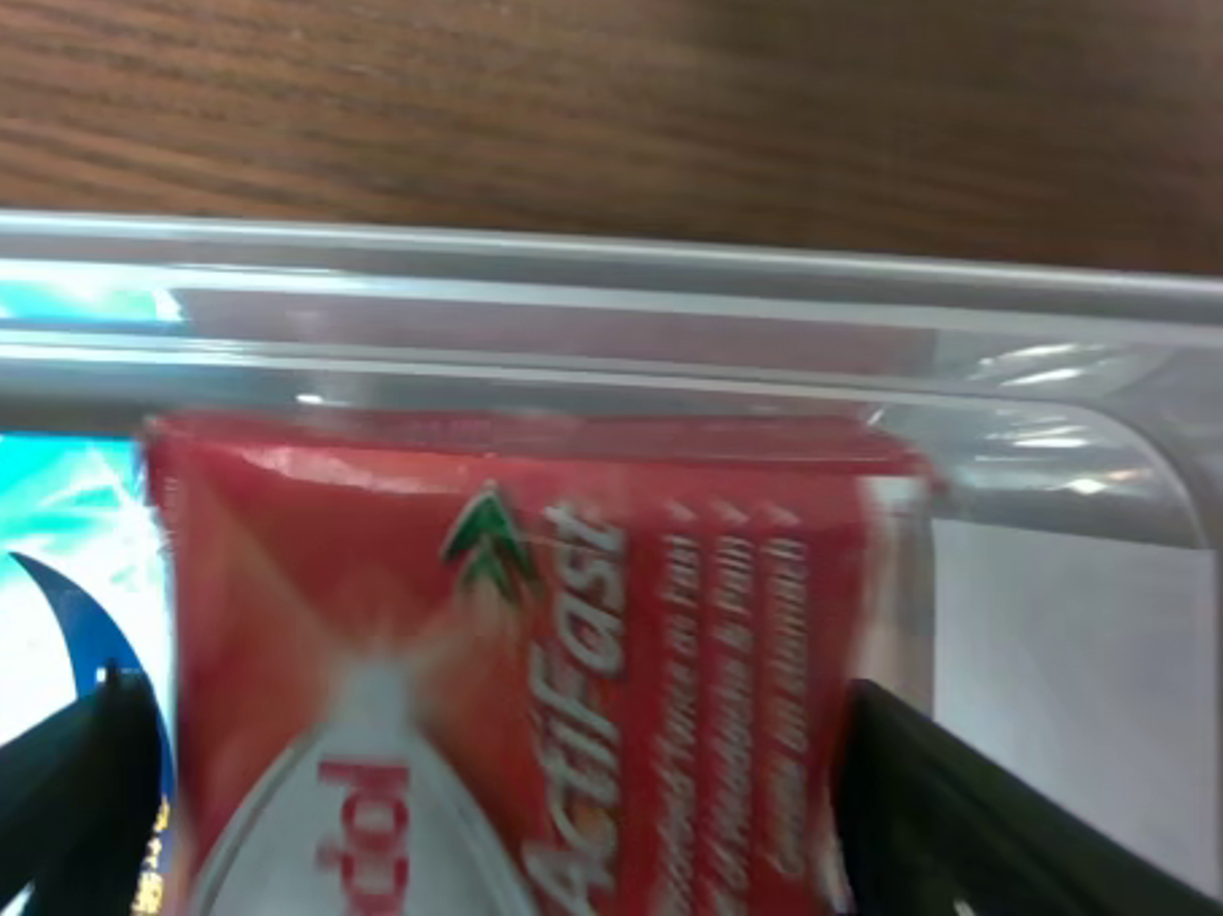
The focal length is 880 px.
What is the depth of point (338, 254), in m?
0.16
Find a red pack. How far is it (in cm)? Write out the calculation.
Pixel: (521, 610)
Endpoints: (179, 665), (849, 665)
Size in the image = 849 - 179 = 670 px
Actual size ≈ 6.4 cm
Distance from the camera = focal length * actual size / size in the image = 880 * 6.4 / 670 = 8.4 cm
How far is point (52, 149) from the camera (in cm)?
16.5
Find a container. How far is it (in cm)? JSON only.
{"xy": [1127, 408], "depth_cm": 16.7}
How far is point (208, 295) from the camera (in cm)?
16.1
